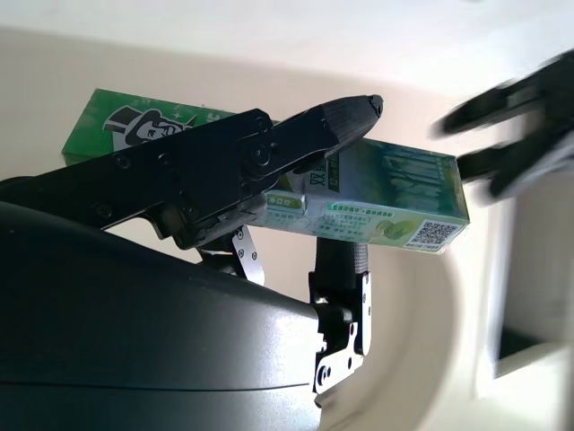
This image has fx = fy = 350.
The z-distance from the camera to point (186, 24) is 46.4 cm.
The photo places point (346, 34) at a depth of 48.6 cm.
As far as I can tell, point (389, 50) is 54.1 cm from the camera.
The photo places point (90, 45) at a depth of 52.7 cm.
